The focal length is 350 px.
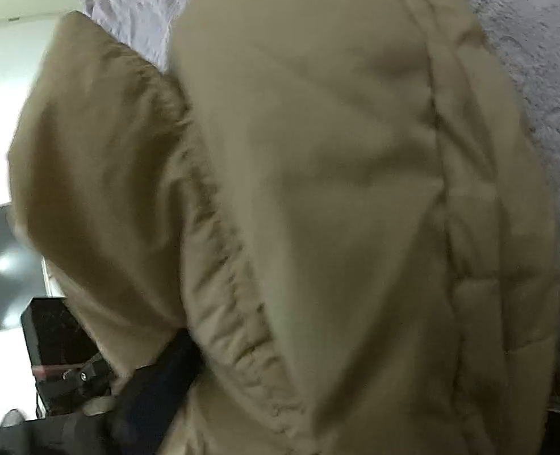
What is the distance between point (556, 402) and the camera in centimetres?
8.2

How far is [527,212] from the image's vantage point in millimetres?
67

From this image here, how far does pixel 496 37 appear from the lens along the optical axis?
8.6cm

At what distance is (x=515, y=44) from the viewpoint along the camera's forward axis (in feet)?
0.266

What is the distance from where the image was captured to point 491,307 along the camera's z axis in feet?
0.215

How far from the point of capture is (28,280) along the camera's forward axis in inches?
68.66
